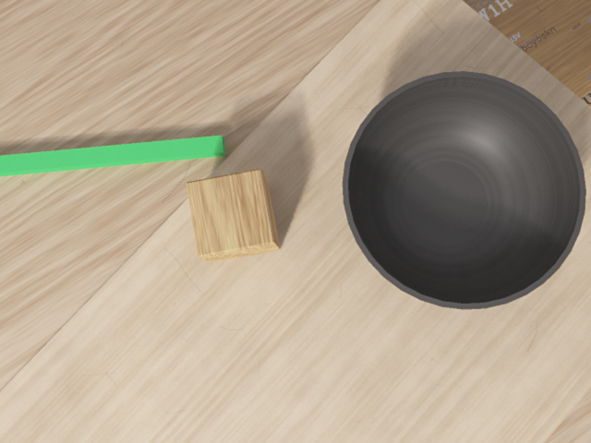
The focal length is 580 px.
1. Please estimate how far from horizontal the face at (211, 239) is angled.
0°
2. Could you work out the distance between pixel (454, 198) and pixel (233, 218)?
13 cm
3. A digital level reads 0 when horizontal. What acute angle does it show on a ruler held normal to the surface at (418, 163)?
84°
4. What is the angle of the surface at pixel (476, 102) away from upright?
27°
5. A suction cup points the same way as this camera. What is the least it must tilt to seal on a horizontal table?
9°
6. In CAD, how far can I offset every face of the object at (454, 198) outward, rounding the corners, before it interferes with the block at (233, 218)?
4 cm
